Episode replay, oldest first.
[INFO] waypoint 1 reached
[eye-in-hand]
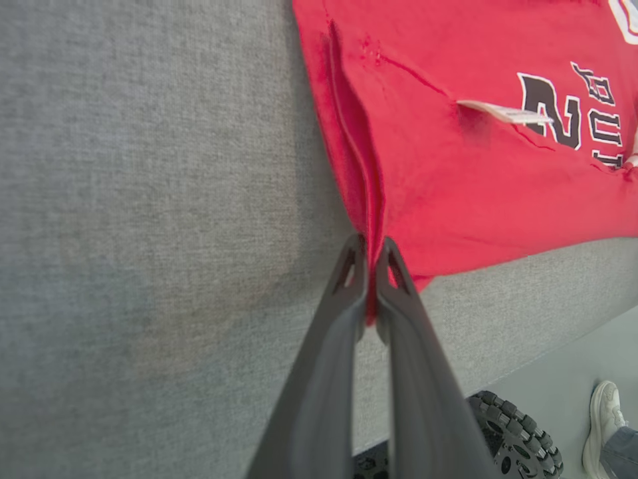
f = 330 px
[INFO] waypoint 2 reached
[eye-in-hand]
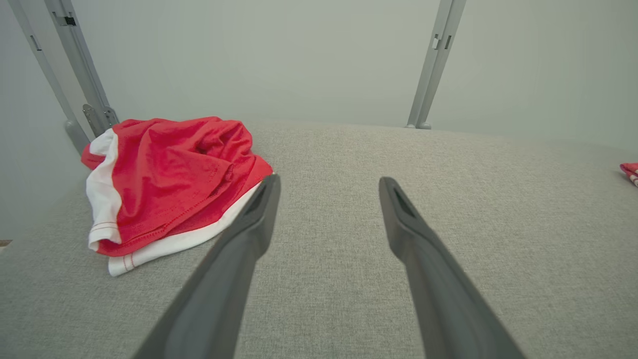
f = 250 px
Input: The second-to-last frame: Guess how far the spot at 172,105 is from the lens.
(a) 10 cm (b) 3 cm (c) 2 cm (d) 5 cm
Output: (a)
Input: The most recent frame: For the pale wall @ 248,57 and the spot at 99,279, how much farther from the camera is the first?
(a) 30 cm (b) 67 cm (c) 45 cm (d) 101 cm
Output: (c)
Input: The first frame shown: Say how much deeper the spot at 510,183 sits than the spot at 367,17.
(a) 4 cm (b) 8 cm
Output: (a)
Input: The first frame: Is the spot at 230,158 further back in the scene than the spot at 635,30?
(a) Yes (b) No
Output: (b)
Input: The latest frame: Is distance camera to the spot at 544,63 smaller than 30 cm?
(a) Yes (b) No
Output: (b)
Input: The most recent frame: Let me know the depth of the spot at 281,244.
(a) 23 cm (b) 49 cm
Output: (a)
